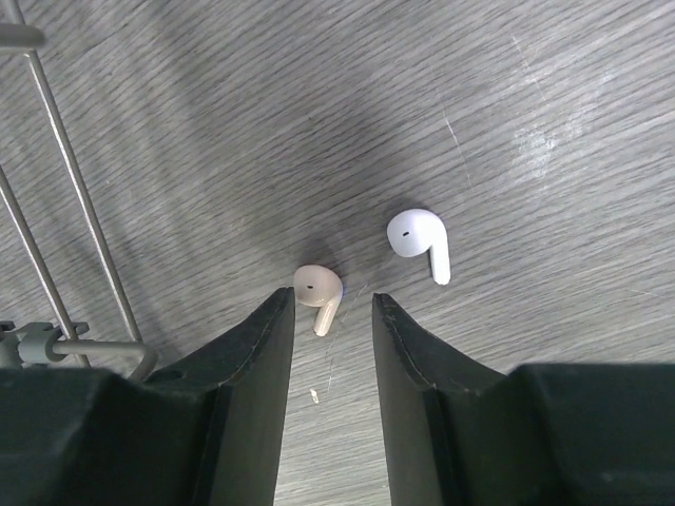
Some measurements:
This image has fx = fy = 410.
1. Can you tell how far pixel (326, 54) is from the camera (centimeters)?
12.4 centimeters
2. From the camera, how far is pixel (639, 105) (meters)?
0.118 meters
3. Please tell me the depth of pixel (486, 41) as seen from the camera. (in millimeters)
117 millimeters
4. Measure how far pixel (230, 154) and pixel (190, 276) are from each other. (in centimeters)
5.4 centimeters
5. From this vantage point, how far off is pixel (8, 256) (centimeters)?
17.5 centimeters
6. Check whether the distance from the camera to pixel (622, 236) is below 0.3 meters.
Yes
